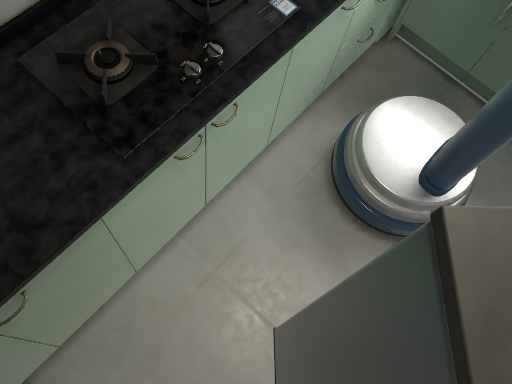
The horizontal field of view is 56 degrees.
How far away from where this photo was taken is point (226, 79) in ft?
4.435

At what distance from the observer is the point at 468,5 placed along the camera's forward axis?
2052 millimetres

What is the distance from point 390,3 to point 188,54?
1.223 m

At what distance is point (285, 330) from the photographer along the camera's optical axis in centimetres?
109.5

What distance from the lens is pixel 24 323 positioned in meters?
1.358

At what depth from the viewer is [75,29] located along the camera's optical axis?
135.3cm

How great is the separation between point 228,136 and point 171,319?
782mm

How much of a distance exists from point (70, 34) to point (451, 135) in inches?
58.96

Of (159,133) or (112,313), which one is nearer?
(159,133)

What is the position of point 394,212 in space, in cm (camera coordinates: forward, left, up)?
(192.0, -55.8, -8.3)

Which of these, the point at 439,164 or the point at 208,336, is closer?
the point at 439,164

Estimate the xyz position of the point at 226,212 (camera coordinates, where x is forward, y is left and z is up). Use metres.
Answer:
(2.083, 0.129, -0.090)

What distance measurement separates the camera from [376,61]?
96.78 inches

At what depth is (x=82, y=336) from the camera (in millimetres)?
1844

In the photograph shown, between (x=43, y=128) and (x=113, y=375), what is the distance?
102.8 cm

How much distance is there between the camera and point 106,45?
1305 mm

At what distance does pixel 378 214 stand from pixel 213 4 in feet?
3.518

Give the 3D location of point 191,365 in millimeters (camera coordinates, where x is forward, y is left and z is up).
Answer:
(1844, 250, -671)

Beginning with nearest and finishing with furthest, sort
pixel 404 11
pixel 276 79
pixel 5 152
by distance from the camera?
pixel 5 152
pixel 276 79
pixel 404 11

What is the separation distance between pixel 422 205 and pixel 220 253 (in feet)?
2.759

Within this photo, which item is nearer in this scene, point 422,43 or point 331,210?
point 331,210

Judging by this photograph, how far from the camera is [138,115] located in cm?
127.4

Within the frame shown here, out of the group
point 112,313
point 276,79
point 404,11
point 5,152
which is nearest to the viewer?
point 5,152
